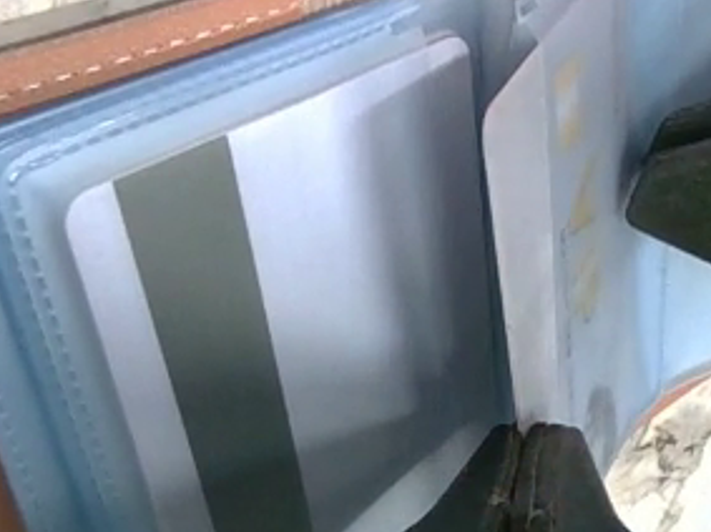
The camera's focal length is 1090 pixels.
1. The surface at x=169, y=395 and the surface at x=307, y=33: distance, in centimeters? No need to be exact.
They're about 4 cm apart.
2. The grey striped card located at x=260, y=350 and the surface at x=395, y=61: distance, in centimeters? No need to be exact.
They're about 4 cm apart.
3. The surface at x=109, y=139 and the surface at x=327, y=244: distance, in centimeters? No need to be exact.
They're about 3 cm apart.
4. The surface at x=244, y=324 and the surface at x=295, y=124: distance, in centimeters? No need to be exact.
They're about 2 cm apart.
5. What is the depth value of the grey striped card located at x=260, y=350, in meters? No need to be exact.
Roughly 0.13 m from the viewpoint.
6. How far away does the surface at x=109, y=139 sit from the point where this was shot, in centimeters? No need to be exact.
Somewhere near 11 cm.
